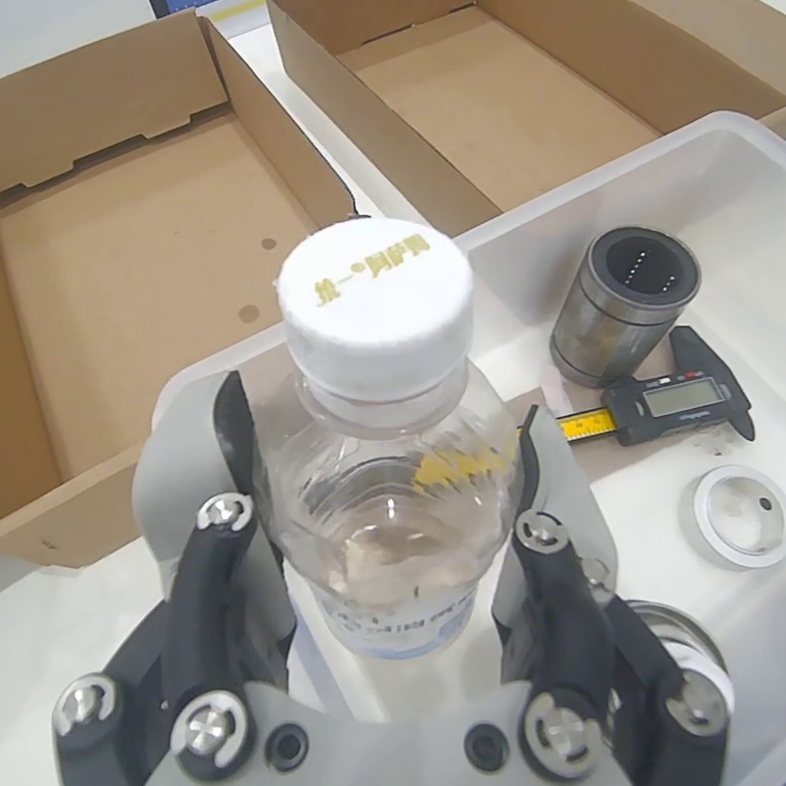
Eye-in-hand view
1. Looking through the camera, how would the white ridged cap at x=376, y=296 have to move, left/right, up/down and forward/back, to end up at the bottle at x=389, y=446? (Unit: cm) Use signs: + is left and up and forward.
(-0.2, -2.7, +1.7)
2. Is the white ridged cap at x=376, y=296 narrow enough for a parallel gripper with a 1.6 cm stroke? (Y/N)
N
